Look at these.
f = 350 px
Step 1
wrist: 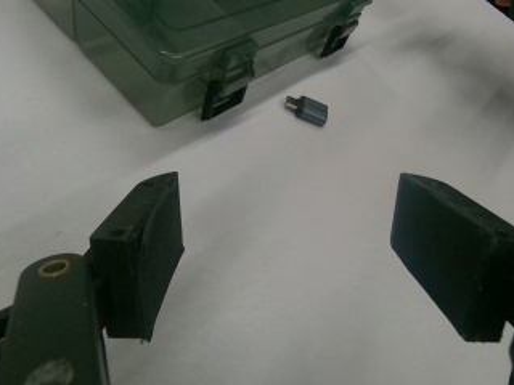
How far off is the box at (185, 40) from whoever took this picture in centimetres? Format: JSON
{"result_cm": 14.2}
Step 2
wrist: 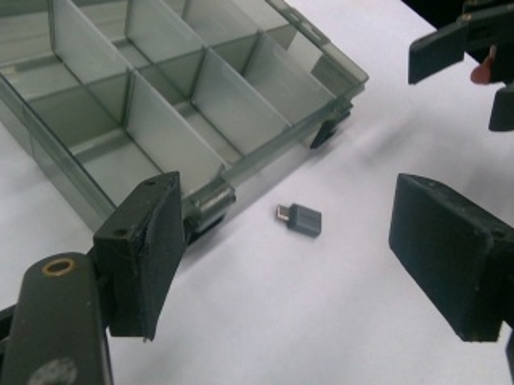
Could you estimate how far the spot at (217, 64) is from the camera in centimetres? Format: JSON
{"result_cm": 18.8}
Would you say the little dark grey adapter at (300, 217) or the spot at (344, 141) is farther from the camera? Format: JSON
{"result": "spot at (344, 141)"}
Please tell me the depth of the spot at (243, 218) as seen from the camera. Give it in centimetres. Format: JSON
{"result_cm": 18.8}
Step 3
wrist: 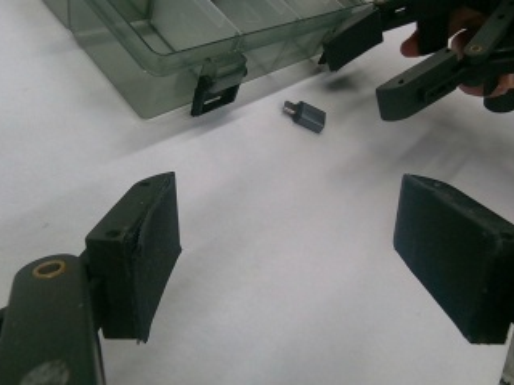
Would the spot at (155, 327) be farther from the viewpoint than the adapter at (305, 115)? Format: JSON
{"result": false}
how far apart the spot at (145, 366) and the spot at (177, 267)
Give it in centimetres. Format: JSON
{"result_cm": 3.7}
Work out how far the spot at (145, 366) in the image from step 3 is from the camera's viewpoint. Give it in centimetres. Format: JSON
{"result_cm": 11.9}
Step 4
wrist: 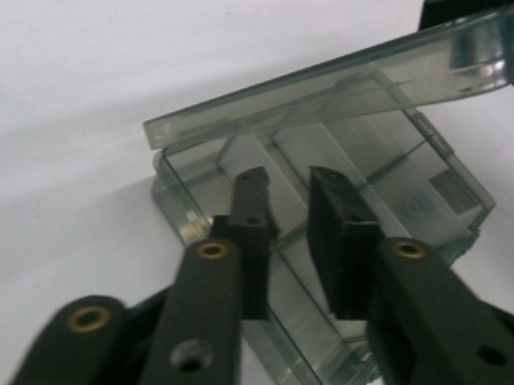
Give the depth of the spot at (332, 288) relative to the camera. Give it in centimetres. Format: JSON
{"result_cm": 8.6}
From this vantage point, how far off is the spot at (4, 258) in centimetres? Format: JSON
{"result_cm": 14.6}
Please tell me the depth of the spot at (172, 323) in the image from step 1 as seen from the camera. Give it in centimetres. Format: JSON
{"result_cm": 13.0}
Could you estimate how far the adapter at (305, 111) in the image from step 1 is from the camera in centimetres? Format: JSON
{"result_cm": 20.8}
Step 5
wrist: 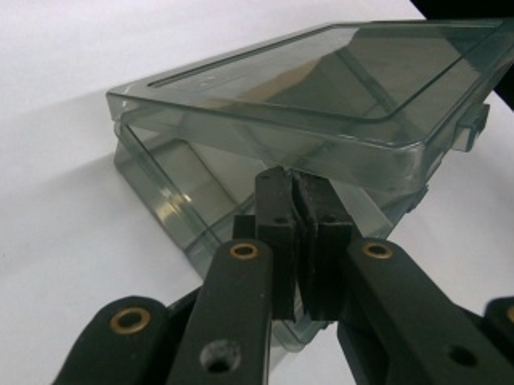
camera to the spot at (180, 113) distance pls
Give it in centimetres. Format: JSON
{"result_cm": 12.6}
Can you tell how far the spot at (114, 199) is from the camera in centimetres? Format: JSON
{"result_cm": 18.1}
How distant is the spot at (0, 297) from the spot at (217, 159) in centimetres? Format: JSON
{"result_cm": 12.5}
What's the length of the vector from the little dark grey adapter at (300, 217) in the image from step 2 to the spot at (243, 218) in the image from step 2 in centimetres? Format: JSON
{"result_cm": 3.2}
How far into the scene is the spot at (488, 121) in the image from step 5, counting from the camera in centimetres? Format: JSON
{"result_cm": 44.1}
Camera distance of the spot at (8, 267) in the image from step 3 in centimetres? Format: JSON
{"result_cm": 11.7}
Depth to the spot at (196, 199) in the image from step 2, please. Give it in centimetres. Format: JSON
{"result_cm": 13.8}
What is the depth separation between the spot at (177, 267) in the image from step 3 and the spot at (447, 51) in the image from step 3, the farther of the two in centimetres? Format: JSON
{"result_cm": 3.3}
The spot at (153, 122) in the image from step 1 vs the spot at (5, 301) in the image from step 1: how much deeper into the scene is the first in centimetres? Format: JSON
{"result_cm": 5.4}
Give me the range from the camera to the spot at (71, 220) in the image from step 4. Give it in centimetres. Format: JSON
{"result_cm": 16.5}
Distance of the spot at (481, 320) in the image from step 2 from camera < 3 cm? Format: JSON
{"result": false}
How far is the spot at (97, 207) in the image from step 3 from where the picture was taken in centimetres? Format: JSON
{"result_cm": 13.9}
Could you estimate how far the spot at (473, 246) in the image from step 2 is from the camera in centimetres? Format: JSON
{"result_cm": 6.2}
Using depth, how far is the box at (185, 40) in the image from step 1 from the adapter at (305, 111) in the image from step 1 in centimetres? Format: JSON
{"result_cm": 8.9}
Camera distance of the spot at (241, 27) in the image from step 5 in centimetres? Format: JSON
{"result_cm": 29.6}
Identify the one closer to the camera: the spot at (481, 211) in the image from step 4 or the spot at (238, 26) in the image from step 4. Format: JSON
{"result": "spot at (481, 211) in the image from step 4"}
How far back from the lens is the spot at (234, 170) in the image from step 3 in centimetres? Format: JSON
{"result_cm": 17.6}
